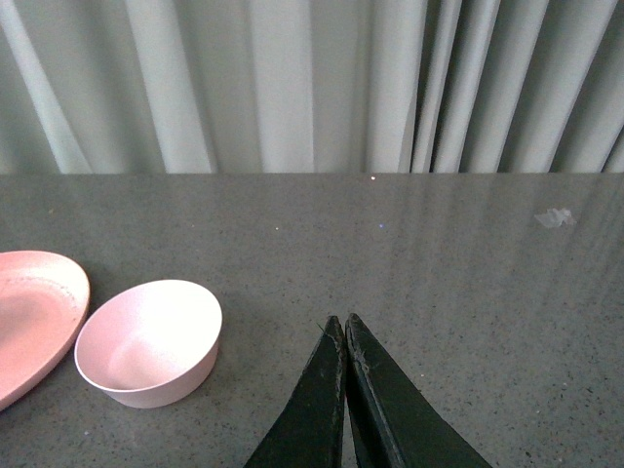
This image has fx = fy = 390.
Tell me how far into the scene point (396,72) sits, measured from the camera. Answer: 55.7 centimetres
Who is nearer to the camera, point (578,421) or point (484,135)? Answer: point (578,421)
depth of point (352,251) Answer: 49.6 centimetres
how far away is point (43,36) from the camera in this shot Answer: 54.8 centimetres
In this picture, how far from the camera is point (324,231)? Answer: 53.3 centimetres
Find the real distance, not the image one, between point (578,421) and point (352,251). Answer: 28.1 centimetres
